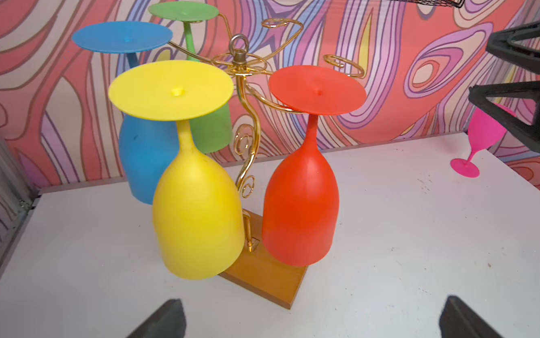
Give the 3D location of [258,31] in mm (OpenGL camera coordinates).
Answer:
(-19, 263, -556)

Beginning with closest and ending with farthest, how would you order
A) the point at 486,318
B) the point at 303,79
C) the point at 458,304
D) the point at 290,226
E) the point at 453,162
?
the point at 458,304
the point at 303,79
the point at 290,226
the point at 486,318
the point at 453,162

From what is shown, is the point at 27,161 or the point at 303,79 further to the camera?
the point at 27,161

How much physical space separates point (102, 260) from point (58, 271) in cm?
5.8

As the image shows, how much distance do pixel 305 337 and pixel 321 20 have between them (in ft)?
1.82

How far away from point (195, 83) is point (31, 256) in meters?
0.48

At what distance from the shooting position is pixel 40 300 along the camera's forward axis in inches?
17.85

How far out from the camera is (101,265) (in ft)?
1.61

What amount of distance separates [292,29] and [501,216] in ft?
1.98

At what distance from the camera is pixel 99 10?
0.49 meters

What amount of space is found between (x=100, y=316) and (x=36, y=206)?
285 millimetres

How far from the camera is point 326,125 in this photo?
72.0 cm

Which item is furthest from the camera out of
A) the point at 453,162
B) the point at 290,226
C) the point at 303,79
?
the point at 453,162

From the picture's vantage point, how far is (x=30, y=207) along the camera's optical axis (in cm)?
61.4

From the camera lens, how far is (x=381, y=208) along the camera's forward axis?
1.872 ft

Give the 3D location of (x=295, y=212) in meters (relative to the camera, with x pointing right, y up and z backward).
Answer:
(0.025, -0.036, -0.247)

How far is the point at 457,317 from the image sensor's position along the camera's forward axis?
7.9 centimetres

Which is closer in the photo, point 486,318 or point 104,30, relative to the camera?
point 104,30

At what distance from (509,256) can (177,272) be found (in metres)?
0.60

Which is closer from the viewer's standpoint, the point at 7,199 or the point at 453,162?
the point at 7,199

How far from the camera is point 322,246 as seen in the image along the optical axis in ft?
0.90

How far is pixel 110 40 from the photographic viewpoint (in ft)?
0.83

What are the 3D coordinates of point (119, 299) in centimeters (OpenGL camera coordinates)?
(-21.9, -18.0, -44.8)
